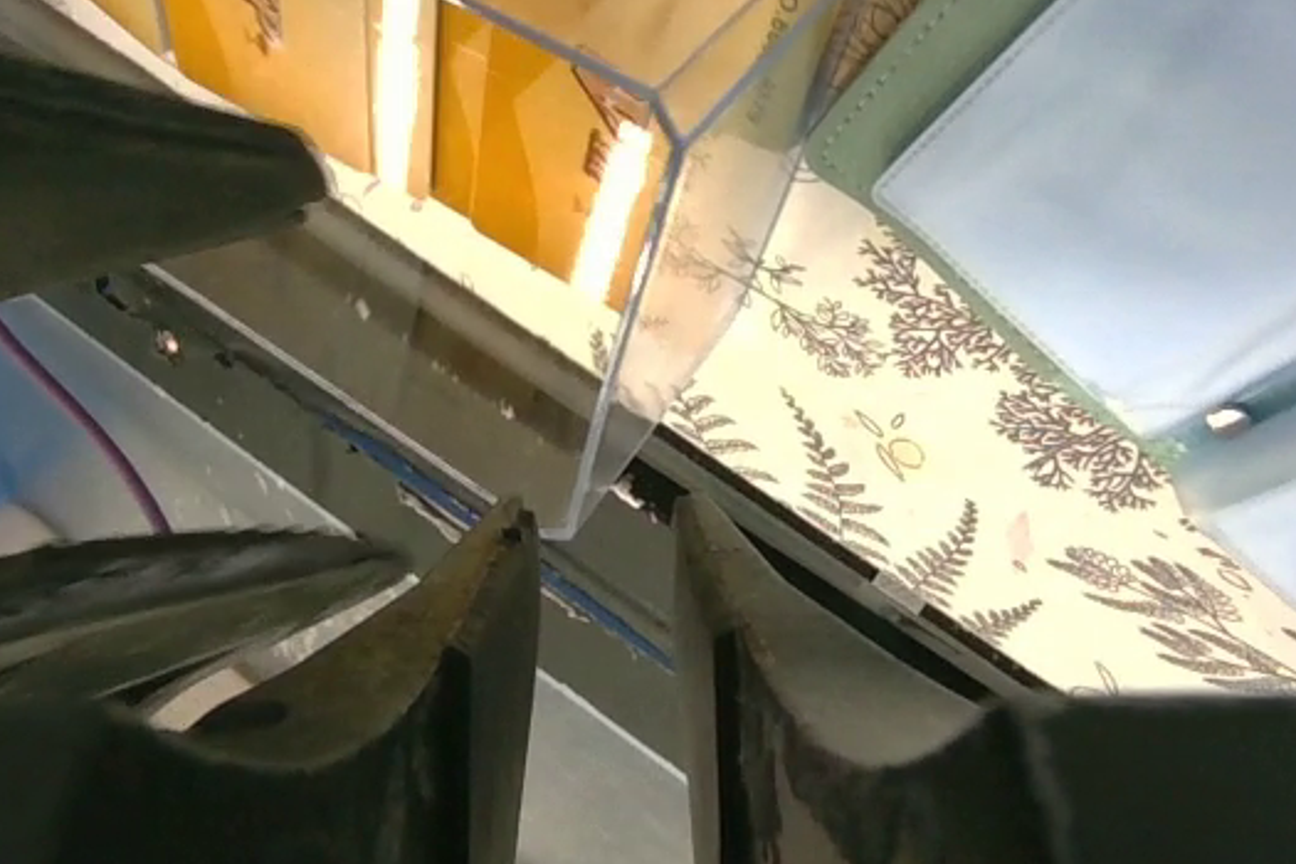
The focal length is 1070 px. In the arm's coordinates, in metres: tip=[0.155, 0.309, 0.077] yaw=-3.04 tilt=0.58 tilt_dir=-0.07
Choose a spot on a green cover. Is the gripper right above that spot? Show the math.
Green cover: at (936, 67)
Spot straight below the gripper: (825, 241)
Error right in the image ≈ 0.013 m
Error up in the image ≈ 0.038 m
Image right, in the arm's axes = (cos(yaw), sin(yaw)) = (cos(-3.04), sin(-3.04)) = (-0.995, -0.101)
Image up, in the arm's axes = (-sin(yaw), cos(yaw)) = (0.101, -0.995)
Move = error right × image right + error up × image up = 0.013 × (-0.995, -0.101) + 0.038 × (0.101, -0.995) = (-0.009, -0.039) m
Target = tip + move = (0.155, 0.309) + (-0.009, -0.039) = (0.146, 0.270) m
Distance to move = √((-0.009)² + (-0.039)²) = 0.040 m
Lined up (within 0.02 m)? 0.040 ≥ 0.02, so no
